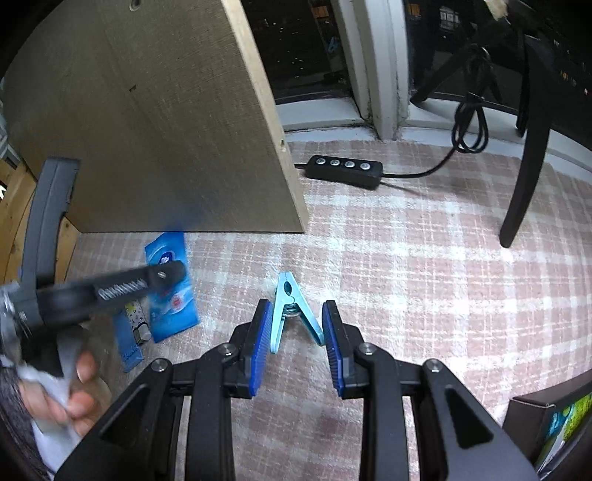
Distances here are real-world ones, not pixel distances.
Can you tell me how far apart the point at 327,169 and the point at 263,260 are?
0.089 m

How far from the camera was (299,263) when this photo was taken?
0.161m

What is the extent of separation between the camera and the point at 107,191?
7.22 inches

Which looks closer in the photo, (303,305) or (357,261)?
(303,305)

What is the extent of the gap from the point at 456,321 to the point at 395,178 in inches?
4.35

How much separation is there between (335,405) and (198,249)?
170 mm

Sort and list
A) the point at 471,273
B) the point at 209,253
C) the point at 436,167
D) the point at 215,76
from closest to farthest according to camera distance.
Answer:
the point at 215,76 < the point at 471,273 < the point at 436,167 < the point at 209,253

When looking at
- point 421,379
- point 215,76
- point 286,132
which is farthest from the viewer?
point 286,132

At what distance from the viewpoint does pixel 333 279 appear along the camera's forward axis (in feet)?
0.489

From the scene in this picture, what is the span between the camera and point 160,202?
18.0 centimetres

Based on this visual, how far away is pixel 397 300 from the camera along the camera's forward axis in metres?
0.130

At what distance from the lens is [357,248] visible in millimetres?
153

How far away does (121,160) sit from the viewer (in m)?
0.141

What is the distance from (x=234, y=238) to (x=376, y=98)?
17.9cm

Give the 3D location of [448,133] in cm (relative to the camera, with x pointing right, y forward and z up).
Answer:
(15.0, 16.5, 11.1)

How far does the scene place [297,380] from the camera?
12.7 cm

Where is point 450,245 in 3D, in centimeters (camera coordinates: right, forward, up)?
(10.8, 13.2, 0.2)

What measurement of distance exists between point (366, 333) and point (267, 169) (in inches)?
4.57

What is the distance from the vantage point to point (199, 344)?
0.514 ft

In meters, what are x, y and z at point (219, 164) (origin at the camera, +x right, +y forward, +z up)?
(-0.049, 0.135, 0.054)

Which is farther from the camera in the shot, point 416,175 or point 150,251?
point 150,251

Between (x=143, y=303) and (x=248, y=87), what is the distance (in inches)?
8.32

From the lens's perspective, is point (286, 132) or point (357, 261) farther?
point (286, 132)
